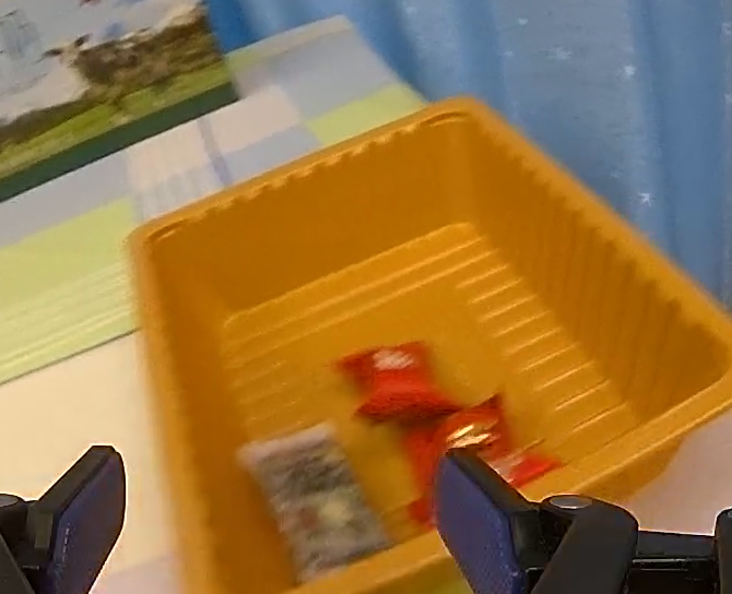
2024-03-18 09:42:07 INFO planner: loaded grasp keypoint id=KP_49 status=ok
Depth of the orange tray near (624, 240) from the viewer?

Around 0.330 meters

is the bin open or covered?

open, no lid on it

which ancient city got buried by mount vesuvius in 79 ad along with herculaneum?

pompeii

Which one is closer to the lens, the surface at (69, 441) or the surface at (245, 127), in this image?

The surface at (69, 441)

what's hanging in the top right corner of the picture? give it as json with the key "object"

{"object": "blue curtain"}

what depth is the surface at (333, 446) at

Around 0.350 meters

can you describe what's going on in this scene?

a yellow-orange plastic bin sits on a table with a patchwork-style pastel cover, holding a few small red packets and a greyish one. dark gripper fingers show at the bottom edge, and there's blue fabric and part of a picture with an animal on grass in the background.

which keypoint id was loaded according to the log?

the log shows keypoint id KP_49 was loaded.

